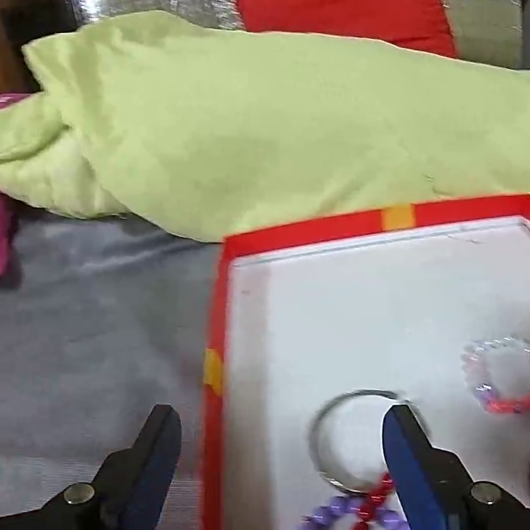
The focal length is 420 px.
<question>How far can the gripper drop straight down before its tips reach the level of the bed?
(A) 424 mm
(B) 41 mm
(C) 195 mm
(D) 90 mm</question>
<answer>D</answer>
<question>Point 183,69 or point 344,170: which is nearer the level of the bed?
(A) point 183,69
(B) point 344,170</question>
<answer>B</answer>
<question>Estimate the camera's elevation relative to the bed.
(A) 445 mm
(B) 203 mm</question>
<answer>B</answer>
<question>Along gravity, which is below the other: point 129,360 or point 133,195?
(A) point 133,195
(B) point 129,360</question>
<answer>B</answer>
